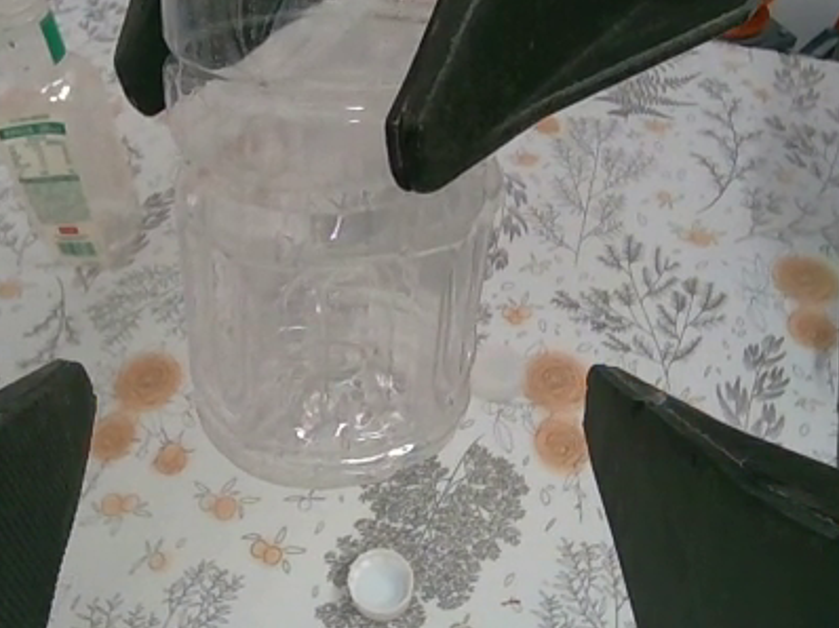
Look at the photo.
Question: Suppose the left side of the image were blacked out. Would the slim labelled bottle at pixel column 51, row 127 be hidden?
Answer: Yes

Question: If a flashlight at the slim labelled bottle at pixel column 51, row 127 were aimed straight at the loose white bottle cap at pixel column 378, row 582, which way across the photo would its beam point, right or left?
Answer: Right

